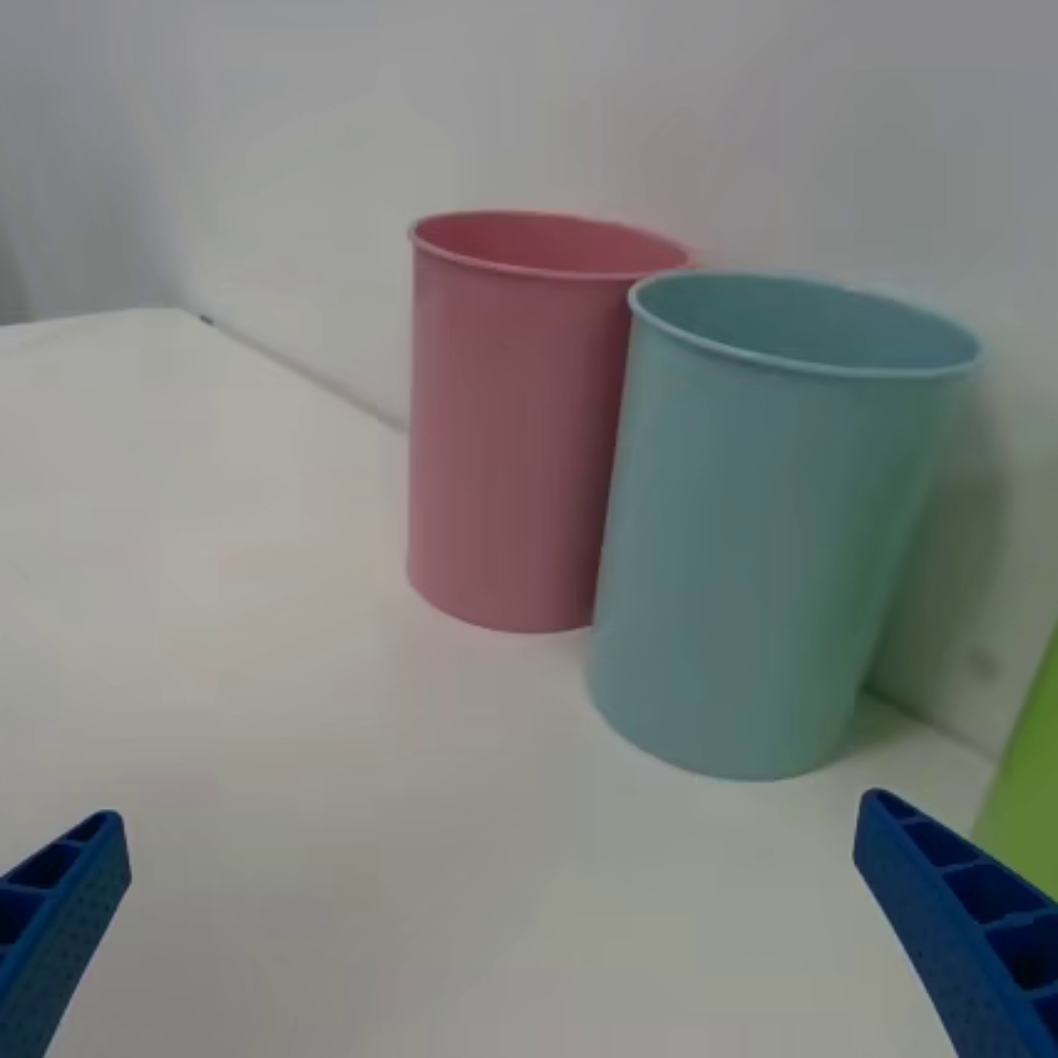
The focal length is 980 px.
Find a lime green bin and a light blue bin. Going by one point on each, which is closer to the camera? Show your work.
Lime green bin: at (1056, 746), depth ≈ 36.4 cm
Light blue bin: at (771, 525), depth ≈ 42.8 cm
Compare the depths: 36.4 < 42.8
Answer: lime green bin
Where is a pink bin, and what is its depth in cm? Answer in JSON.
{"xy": [525, 418], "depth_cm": 52.9}
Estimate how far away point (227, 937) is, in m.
0.391
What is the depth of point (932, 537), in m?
0.529
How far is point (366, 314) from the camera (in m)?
0.853
